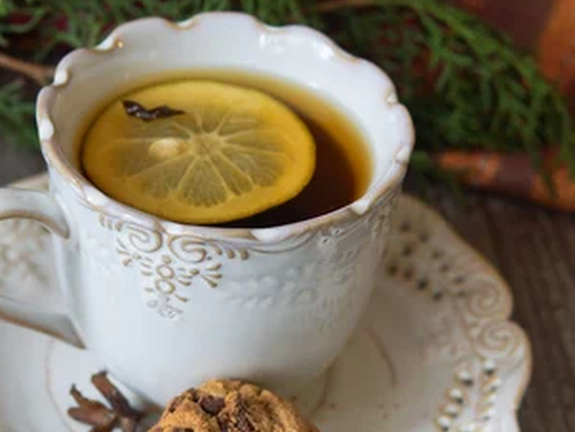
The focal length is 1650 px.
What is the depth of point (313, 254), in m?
0.387
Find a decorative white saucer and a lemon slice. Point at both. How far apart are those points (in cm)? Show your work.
Decorative white saucer: pixel (370, 410), depth ≈ 44.7 cm
Lemon slice: pixel (200, 153), depth ≈ 42.1 cm
Difference in the image plane ≈ 8.1 cm
Depth difference = 44.7 - 42.1 = 2.6 cm
Straight-line distance = √(difference in the image plane² + depth difference²) = √(8.1² + 2.6²) = 8.5 cm
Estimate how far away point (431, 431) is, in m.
0.436
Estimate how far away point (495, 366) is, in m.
0.450
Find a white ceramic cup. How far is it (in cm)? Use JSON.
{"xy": [195, 269], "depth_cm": 38.6}
